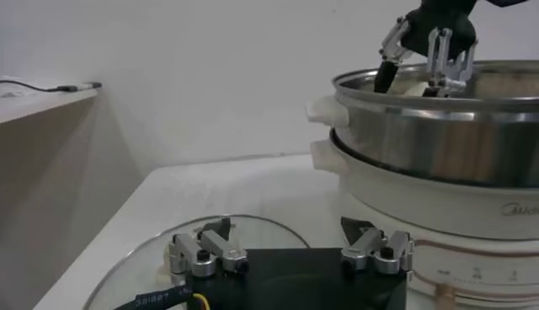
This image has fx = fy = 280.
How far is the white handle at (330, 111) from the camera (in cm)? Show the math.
True size ≈ 5.0 cm
Edge pixels: (306, 111), (348, 111)
Size in pixels = 348 - 306 = 42 px
Distance = focal length × true size / size in pixels = 280 × 5.0 / 42 = 33.3 cm
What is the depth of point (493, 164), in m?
0.219
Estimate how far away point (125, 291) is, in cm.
34.2
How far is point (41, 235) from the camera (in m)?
0.784
